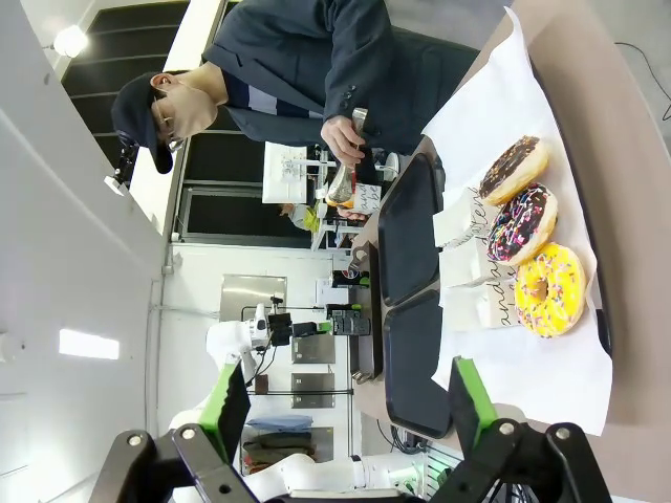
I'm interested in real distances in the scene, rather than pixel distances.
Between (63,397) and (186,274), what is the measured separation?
207.2 cm

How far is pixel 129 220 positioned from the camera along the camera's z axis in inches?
114.58

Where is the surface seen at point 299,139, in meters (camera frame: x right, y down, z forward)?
(-0.088, -0.284, 0.874)

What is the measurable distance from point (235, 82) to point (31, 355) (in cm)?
194.8

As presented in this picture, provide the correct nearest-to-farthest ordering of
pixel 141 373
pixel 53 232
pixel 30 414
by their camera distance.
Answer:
pixel 30 414 < pixel 53 232 < pixel 141 373

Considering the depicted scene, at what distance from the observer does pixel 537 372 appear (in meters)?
0.35

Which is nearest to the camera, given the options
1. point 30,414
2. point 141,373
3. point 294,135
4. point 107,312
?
point 294,135

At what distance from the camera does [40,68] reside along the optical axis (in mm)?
1466

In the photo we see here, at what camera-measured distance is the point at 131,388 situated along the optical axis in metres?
2.84

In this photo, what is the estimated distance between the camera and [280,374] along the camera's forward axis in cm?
371.0

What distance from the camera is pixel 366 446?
3379mm

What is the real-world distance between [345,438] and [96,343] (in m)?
2.55

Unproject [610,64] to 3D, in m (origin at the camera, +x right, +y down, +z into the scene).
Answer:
(0.266, -0.189, 0.264)

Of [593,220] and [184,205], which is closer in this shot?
[593,220]

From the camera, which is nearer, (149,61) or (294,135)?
(294,135)

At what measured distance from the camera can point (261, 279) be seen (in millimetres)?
3908

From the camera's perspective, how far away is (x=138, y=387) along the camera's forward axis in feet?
9.81

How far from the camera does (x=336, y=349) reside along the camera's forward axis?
3842 mm

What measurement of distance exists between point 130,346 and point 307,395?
5.912 feet

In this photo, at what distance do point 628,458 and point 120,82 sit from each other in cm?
444.0

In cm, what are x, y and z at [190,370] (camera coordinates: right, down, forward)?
(-147.2, 112.5, 353.1)

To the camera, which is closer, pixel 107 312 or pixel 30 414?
pixel 30 414

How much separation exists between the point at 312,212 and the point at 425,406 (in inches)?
112.02
